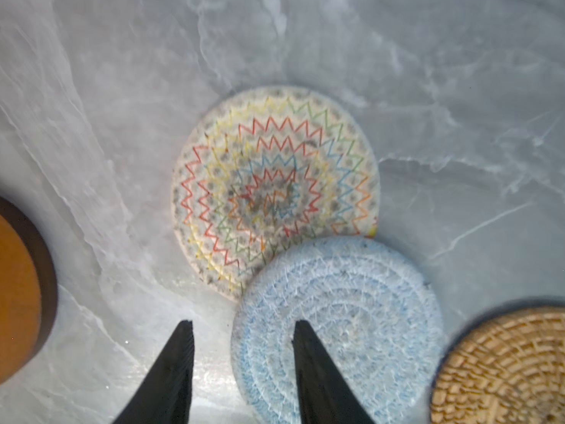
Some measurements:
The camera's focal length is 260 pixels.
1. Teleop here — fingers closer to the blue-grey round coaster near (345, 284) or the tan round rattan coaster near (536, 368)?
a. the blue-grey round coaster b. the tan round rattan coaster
a. the blue-grey round coaster
